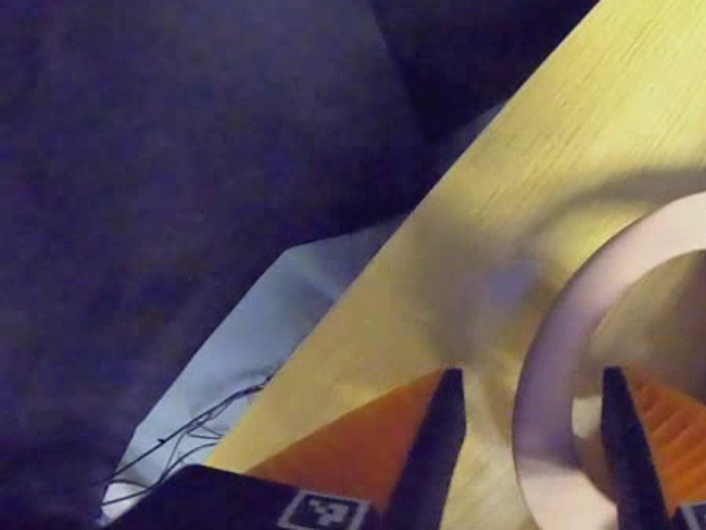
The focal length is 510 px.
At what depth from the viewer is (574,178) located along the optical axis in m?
0.167

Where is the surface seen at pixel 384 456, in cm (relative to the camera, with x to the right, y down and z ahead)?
(0.3, 4.7, 10.3)

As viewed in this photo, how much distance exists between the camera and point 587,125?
0.545 ft

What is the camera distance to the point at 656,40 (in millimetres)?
158

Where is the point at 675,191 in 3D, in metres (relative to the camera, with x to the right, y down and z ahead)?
(0.117, -0.028, 0.155)

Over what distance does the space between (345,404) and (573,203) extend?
0.122 m

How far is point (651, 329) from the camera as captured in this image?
0.511 ft

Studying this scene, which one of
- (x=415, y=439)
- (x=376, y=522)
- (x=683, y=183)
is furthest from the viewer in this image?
(x=683, y=183)

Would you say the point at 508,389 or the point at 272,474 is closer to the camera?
the point at 272,474

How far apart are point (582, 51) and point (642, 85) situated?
0.030m

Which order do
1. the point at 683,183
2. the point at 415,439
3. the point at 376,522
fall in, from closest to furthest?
the point at 376,522 → the point at 415,439 → the point at 683,183

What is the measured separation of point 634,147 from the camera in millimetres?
160

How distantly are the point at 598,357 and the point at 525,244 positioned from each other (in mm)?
54

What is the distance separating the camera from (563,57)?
170 mm

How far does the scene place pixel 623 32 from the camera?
16.2 cm

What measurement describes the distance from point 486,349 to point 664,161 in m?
0.105

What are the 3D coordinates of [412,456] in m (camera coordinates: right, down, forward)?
(0.009, 0.047, 0.102)

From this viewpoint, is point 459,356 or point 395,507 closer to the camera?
point 395,507

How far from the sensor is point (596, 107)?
6.49 inches

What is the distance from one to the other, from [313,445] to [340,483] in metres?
0.019

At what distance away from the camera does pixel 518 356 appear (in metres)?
0.171

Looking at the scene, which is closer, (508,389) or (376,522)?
(376,522)

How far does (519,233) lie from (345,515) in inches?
5.11
